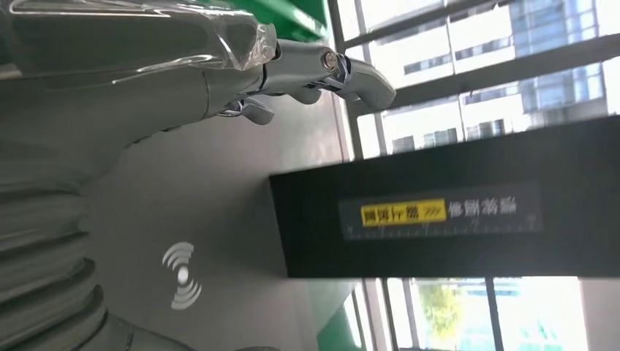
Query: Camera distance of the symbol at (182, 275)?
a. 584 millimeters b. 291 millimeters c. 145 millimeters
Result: b.
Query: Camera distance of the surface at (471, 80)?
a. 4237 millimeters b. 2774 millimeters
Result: b.
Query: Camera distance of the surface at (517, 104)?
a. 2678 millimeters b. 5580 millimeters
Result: a.
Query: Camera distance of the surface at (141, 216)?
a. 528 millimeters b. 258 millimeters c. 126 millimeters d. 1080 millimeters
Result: b.
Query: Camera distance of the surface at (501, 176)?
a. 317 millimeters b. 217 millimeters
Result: a.
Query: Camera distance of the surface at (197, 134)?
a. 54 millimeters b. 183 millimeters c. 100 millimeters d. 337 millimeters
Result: d.
